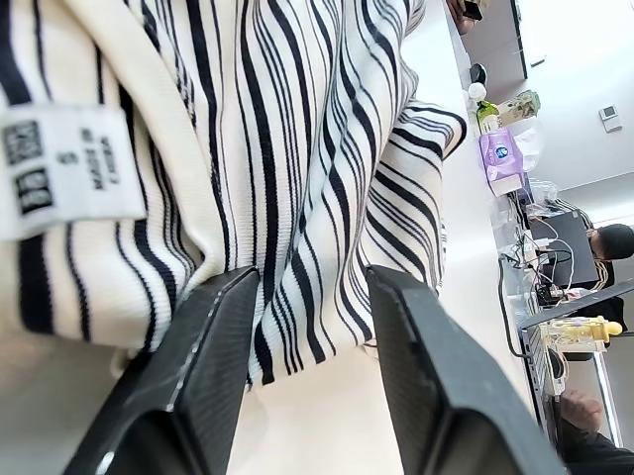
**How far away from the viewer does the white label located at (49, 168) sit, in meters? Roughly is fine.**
0.06 m

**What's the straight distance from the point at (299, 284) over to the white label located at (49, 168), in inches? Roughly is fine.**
3 in

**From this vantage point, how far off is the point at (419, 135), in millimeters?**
152 mm

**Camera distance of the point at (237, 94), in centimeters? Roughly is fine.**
10 cm

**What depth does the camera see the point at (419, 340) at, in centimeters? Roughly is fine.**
6 cm

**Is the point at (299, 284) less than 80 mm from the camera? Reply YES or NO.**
NO

